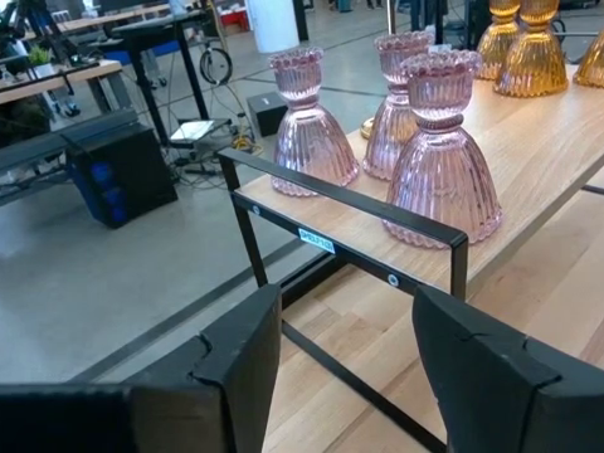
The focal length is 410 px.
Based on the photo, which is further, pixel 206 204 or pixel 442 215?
pixel 206 204

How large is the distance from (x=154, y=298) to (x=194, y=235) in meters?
0.420

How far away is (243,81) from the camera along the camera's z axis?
11.766 ft

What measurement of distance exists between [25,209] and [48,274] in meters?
1.023

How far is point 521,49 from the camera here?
38.7 cm

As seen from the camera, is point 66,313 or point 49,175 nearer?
point 66,313

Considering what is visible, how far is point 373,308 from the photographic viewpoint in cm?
34.8

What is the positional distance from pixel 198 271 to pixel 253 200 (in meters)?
1.615

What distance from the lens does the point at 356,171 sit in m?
0.314

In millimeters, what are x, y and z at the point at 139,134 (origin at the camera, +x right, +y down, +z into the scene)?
(-927, -526, 2342)

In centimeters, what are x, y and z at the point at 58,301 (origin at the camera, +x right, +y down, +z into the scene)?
(-114.8, 35.4, 193.3)

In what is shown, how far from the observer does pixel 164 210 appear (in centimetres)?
237.0

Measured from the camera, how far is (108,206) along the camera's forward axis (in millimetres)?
2338

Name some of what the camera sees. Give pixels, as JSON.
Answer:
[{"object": "shelf", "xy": [560, 139]}]

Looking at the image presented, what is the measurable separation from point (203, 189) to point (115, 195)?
0.490 meters

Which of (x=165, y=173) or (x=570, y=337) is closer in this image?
(x=570, y=337)

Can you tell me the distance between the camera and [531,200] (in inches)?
9.79

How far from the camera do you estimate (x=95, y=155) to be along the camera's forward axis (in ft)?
7.231
